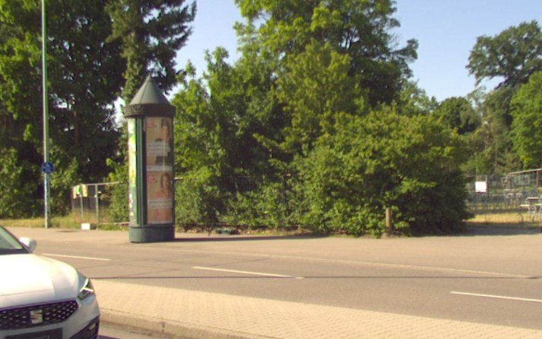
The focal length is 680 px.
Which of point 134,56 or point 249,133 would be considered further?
point 134,56

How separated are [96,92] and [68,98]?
2890mm

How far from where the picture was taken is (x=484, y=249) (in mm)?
17716

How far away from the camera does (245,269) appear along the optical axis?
14604 mm

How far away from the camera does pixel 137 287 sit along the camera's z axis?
1060 cm

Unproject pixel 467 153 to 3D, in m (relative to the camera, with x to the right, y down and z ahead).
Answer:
(6.53, -0.50, 22.85)

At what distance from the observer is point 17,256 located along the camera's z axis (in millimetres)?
5951

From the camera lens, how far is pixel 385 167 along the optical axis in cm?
2184

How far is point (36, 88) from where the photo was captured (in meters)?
35.8

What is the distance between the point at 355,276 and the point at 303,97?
1208cm

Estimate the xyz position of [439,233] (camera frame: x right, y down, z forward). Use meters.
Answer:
(5.45, 2.01, 22.12)

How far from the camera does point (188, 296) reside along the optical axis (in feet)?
31.0

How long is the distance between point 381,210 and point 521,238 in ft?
14.0

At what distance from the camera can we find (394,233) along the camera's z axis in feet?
70.5

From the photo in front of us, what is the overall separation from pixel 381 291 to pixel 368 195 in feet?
36.2

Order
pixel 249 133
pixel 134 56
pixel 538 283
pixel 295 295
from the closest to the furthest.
1. pixel 295 295
2. pixel 538 283
3. pixel 249 133
4. pixel 134 56

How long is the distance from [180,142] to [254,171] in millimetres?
3158

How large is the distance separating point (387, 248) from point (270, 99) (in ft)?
28.4

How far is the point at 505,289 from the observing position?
1127 centimetres

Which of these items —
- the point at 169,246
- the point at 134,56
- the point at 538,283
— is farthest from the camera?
the point at 134,56

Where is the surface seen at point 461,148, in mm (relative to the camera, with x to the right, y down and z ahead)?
(6156, -633, 22196)

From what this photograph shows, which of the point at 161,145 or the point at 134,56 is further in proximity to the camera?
the point at 134,56

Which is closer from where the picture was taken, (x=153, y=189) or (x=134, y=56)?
(x=153, y=189)
